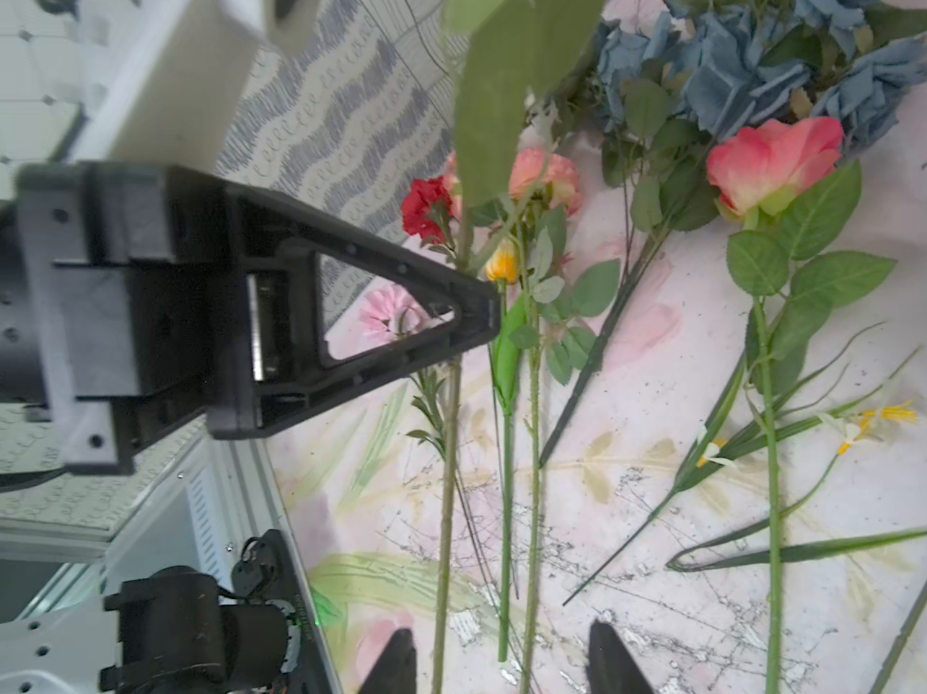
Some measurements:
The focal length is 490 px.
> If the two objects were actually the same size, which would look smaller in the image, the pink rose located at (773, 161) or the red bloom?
The red bloom.
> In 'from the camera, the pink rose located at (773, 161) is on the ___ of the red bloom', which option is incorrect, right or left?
Left.
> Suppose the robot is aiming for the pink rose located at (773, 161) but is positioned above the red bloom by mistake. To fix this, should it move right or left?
Right.
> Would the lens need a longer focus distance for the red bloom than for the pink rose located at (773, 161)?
Yes.
